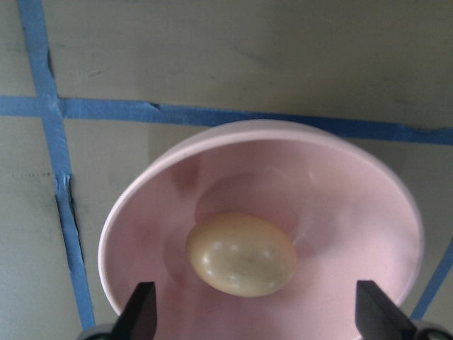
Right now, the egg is 2 cm from the gripper tips.
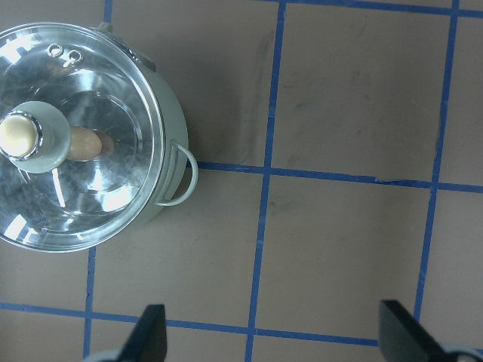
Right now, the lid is 34 cm from the gripper tips.
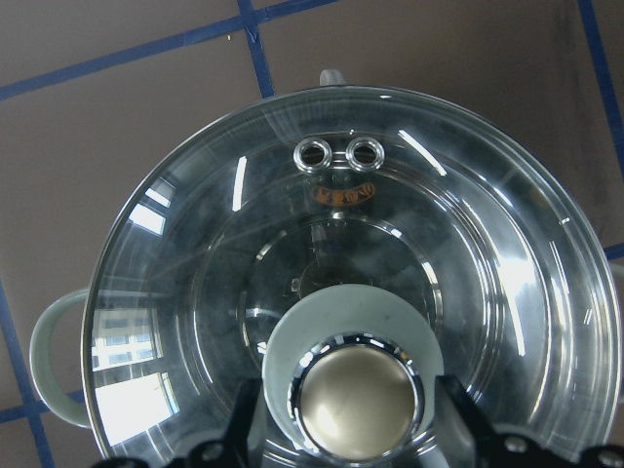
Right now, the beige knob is 2 cm from the gripper tips.
